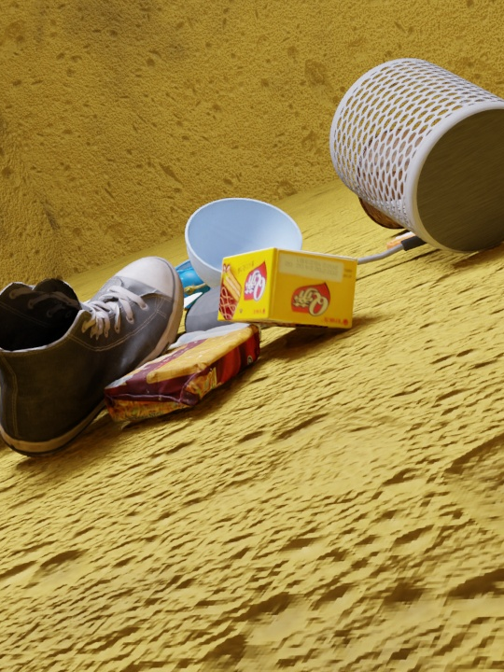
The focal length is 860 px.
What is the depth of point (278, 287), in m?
0.722
